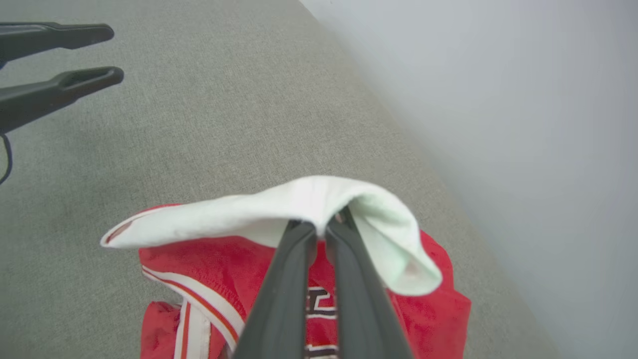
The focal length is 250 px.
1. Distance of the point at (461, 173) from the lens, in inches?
19.5
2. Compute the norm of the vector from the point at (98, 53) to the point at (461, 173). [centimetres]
63.1
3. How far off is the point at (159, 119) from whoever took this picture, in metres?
0.277
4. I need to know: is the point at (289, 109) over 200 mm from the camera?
yes
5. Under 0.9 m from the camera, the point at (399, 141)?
yes
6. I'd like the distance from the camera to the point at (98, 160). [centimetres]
24.5
